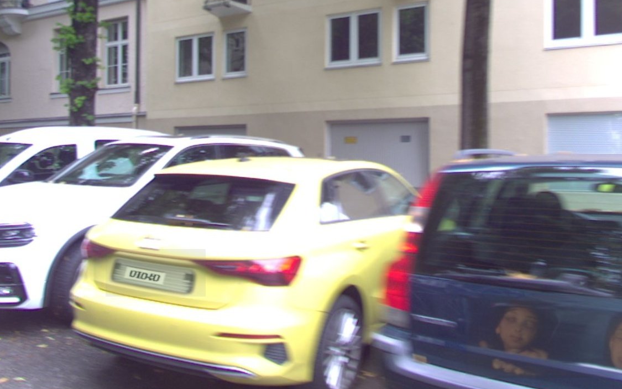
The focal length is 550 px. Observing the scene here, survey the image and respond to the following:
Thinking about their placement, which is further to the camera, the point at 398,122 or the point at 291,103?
the point at 291,103

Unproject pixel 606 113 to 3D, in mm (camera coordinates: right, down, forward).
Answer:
(6100, -1621, 11370)

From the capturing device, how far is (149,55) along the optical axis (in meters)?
17.7

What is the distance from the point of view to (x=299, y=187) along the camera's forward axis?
331 centimetres

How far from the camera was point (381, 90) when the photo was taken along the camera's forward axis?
13.8m

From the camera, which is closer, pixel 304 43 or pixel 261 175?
pixel 261 175

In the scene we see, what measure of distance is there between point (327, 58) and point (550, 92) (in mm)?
5652

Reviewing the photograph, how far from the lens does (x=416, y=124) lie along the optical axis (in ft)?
44.5

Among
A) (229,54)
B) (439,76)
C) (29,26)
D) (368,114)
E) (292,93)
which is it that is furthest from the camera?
(29,26)

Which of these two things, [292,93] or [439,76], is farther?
[292,93]

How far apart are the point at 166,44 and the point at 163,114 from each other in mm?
2194

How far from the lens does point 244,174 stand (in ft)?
11.3

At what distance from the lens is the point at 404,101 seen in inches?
531

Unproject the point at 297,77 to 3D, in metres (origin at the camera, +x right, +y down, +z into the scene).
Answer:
(-0.36, -3.13, 14.99)

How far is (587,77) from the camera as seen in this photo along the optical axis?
451 inches

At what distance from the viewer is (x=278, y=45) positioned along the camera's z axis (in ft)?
50.0

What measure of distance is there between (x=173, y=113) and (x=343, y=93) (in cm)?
606

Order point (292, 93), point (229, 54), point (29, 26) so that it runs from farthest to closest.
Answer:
point (29, 26) > point (229, 54) > point (292, 93)

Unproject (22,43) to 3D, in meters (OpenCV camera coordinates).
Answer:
(-11.49, -5.79, 21.45)

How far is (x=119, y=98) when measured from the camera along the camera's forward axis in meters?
18.8

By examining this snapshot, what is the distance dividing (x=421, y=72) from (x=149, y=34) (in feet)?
31.1

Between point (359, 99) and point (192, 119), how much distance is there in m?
5.69

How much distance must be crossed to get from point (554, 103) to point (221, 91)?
362 inches
